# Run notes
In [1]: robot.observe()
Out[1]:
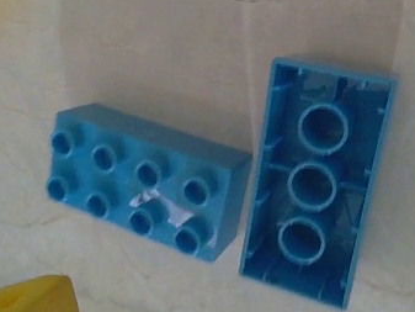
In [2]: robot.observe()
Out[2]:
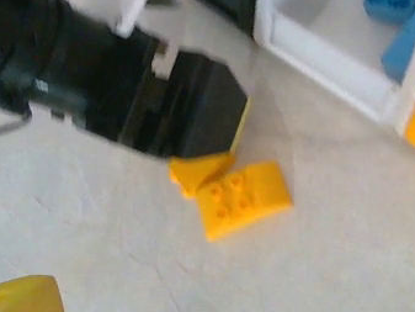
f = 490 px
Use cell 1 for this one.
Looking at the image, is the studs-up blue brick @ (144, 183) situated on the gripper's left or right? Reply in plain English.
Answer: The studs-up blue brick @ (144, 183) lies to the gripper's left.
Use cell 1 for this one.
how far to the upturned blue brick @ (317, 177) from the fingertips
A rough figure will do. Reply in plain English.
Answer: From the fingertips, the distance to the upturned blue brick @ (317, 177) comes to 47 mm.
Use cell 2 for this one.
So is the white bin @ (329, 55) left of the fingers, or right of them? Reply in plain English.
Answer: To center on the white bin @ (329, 55), the arm must translate right.
